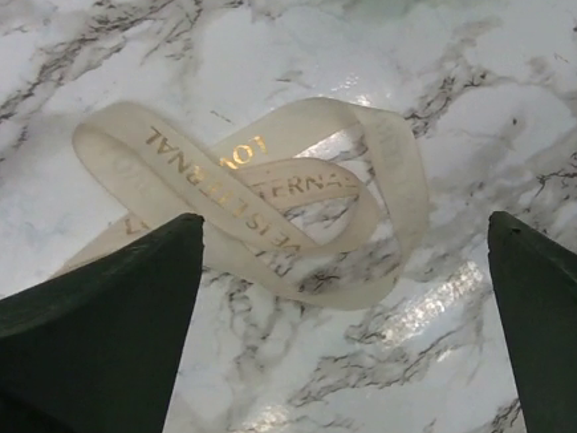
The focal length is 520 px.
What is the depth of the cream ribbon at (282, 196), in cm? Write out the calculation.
True size ≈ 17.3 cm
Edge pixels: (89, 171), (428, 216)
Apparent size = √((428 - 89)² + (216 - 171)²) = 342 px
Depth = focal length · true size / apparent size = 520 · 17.3 / 342 = 26.3 cm
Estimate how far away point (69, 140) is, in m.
0.26
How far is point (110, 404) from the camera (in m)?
0.10
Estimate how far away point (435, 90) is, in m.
0.29
